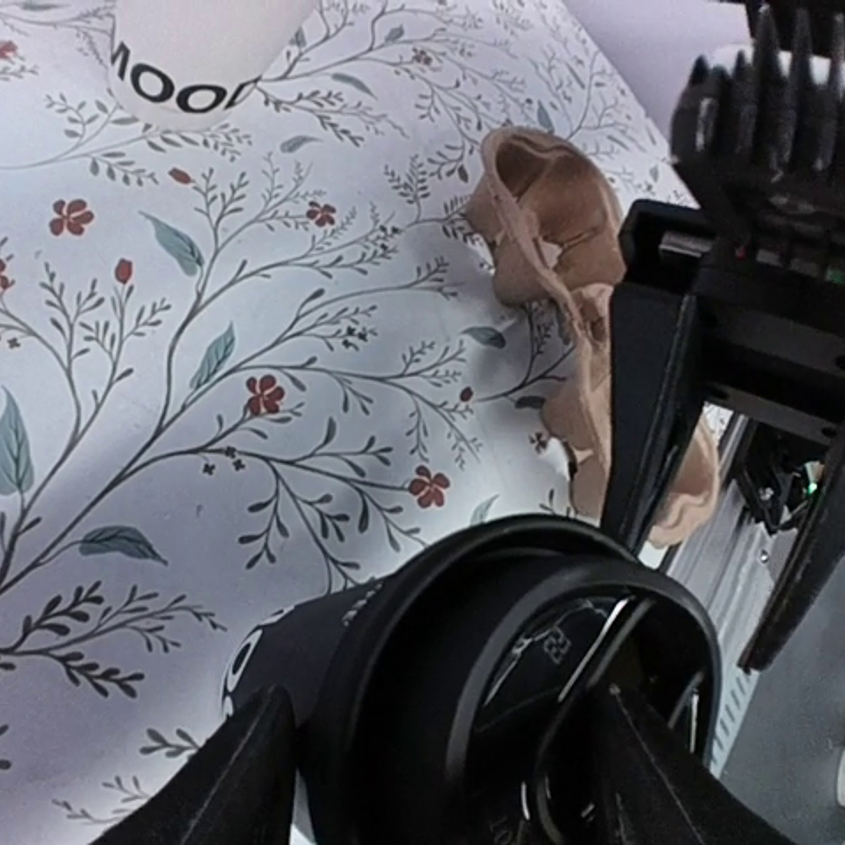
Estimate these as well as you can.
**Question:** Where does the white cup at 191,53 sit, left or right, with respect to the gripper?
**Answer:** Left.

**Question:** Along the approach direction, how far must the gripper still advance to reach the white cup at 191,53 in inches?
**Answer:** About 5.7 in.

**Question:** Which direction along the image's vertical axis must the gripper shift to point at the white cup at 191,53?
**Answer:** Up.

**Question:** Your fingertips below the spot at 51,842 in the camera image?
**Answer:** No.

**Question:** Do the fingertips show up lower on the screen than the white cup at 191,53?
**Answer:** Yes.

